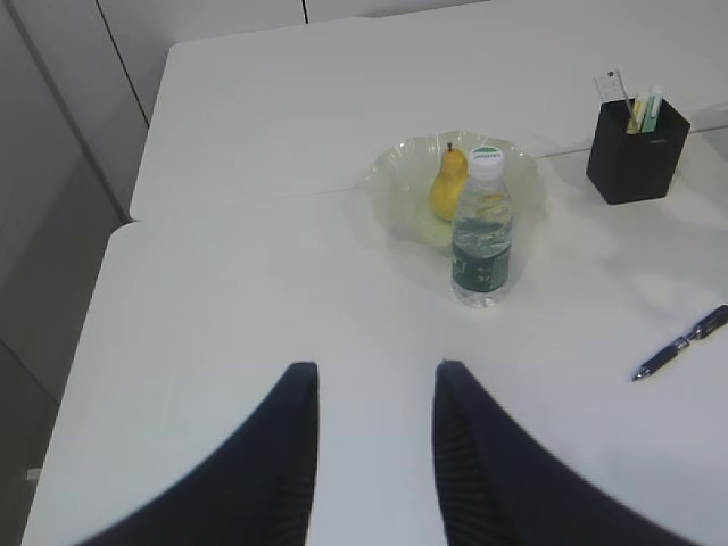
Q1. Of the spot at pixel (623, 344) and the spot at pixel (338, 509), is the latter farther from the camera? Yes or no?
A1. no

Q2. distance camera the spot at pixel (26, 482)
A2. about 47.0 inches

Q3. Is the spot at pixel (404, 253) more in the foreground than the spot at pixel (588, 499)? Yes or no?
A3. no

Q4. What's the distance from my viewpoint to the spot at pixel (478, 365)?
A4. about 21.7 inches

Q5. Distance, the spot at pixel (478, 365) to the spot at pixel (26, 482)?
A5. about 43.8 inches

Q6. What distance separates the spot at pixel (63, 456) from the spot at pixel (588, 499)?
A6. about 22.6 inches

